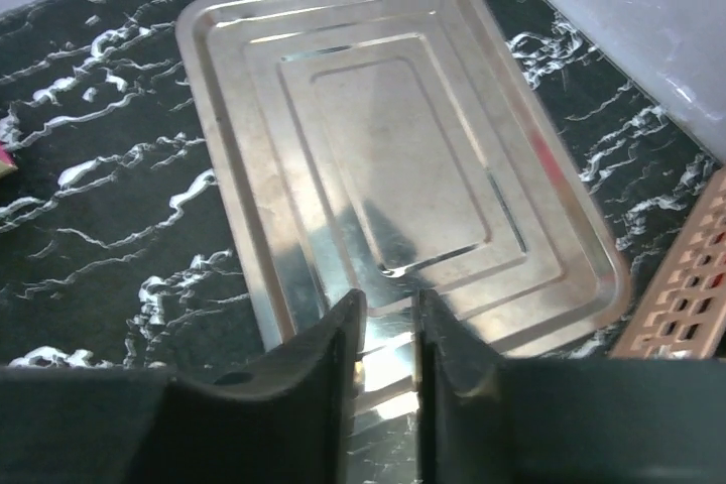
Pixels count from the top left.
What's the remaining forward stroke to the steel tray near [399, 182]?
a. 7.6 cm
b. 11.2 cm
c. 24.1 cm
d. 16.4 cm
d. 16.4 cm

